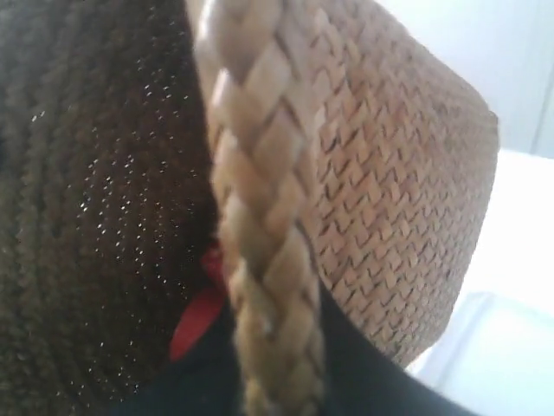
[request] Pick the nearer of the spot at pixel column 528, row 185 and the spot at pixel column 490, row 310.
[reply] The spot at pixel column 490, row 310.
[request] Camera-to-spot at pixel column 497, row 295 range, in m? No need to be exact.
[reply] 0.46 m.
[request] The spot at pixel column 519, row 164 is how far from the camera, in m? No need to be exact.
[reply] 0.61 m.
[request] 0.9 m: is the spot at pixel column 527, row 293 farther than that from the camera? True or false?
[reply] False.
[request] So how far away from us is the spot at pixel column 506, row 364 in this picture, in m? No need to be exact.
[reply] 0.41 m.
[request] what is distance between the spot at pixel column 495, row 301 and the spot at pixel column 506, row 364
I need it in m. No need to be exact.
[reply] 0.07 m.
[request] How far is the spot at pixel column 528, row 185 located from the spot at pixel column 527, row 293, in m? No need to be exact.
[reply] 0.18 m.
